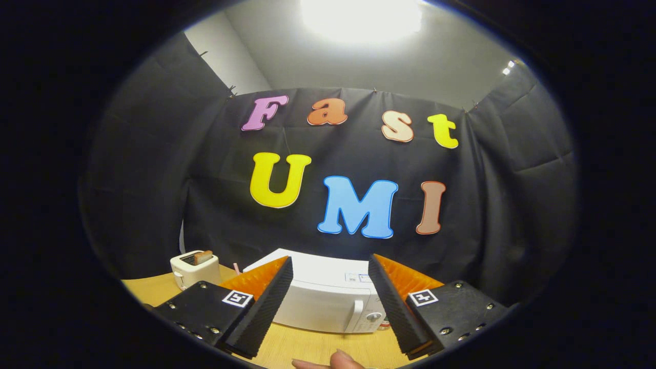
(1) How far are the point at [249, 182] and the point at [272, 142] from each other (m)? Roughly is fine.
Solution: About 0.27 metres apart.
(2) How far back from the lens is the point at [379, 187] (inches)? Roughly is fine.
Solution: Approximately 28 inches.
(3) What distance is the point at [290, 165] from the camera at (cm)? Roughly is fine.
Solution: 77 centimetres from the camera.
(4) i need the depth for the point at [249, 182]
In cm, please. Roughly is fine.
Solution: I'd say 76 centimetres.
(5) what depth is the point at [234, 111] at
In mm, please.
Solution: I'd estimate 899 millimetres.
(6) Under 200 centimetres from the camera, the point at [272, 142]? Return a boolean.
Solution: true
